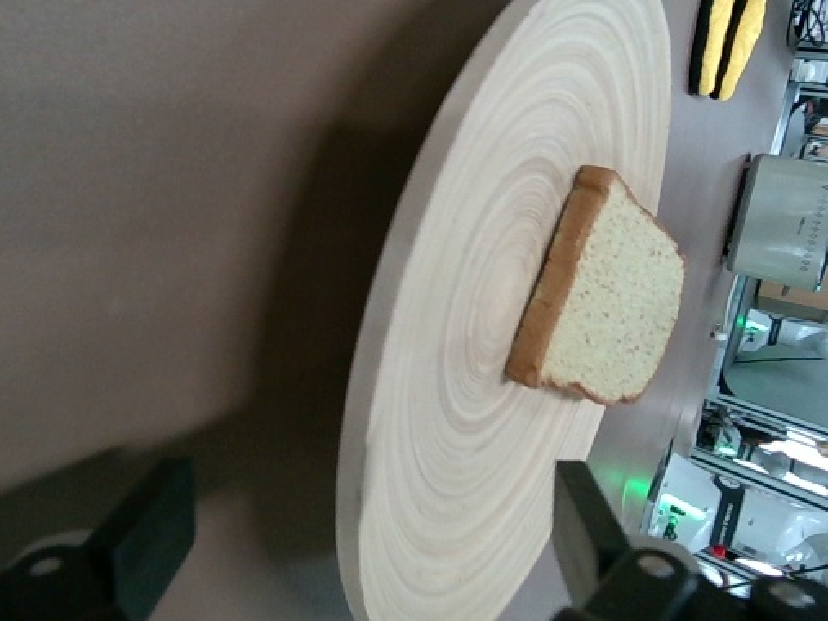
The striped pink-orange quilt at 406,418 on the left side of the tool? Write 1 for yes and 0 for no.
not in the image

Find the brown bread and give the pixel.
606,303

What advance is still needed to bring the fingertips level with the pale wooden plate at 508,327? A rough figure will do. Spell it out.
one hundred thirty-two millimetres

